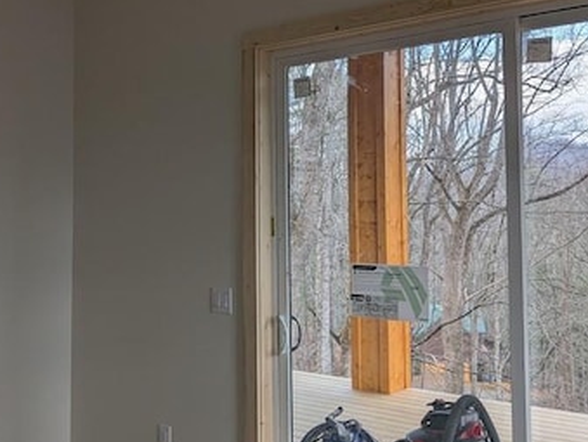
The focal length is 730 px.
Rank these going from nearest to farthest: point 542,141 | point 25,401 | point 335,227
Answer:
1. point 542,141
2. point 335,227
3. point 25,401

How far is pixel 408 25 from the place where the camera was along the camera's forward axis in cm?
301

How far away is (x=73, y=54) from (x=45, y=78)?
0.81ft

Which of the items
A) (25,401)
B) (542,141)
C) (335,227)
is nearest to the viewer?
(542,141)

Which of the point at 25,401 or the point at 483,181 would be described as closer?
the point at 483,181

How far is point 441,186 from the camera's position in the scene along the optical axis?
303cm

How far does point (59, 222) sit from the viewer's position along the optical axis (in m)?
4.10

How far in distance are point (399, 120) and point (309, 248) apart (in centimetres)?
71

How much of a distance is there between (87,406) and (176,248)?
112cm

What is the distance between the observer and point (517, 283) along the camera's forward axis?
2.82m

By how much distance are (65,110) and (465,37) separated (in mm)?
2338

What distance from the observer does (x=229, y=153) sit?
138 inches

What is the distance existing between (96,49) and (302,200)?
160cm

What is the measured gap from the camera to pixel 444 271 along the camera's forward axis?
9.89 feet

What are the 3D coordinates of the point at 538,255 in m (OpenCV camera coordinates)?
(0.89, 0.12, 2.82)

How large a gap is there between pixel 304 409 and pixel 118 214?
4.71 ft

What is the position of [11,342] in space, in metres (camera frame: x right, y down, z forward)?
(-1.52, 0.65, 3.88)

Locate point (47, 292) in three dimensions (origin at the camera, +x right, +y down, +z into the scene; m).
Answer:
(-1.38, 0.40, 4.05)

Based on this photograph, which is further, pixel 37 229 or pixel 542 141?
pixel 37 229

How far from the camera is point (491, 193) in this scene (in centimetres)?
291

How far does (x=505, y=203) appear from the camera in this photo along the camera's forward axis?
9.41 feet

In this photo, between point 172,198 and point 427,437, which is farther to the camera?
point 172,198

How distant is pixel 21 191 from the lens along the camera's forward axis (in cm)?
391
